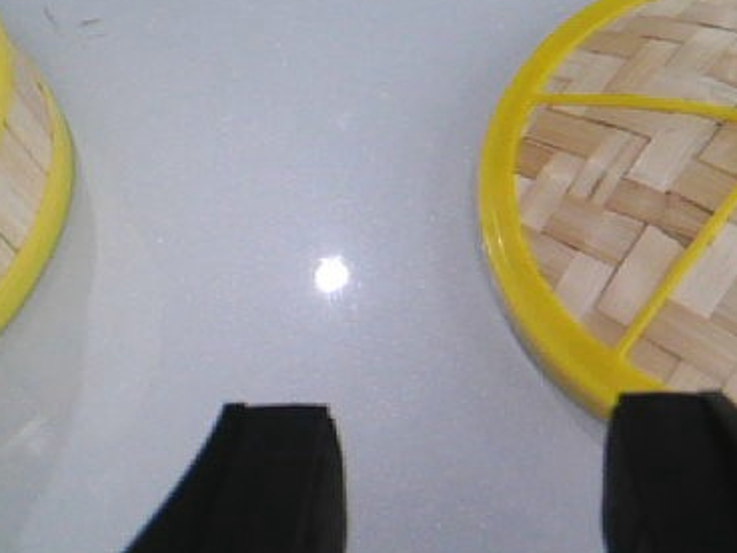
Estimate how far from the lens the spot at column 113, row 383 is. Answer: Depth: 37.1 cm.
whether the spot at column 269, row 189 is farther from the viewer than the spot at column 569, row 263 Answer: yes
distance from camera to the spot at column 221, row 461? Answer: Roughly 9.4 cm from the viewpoint.
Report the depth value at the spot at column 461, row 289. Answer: 36.3 cm, roughly.
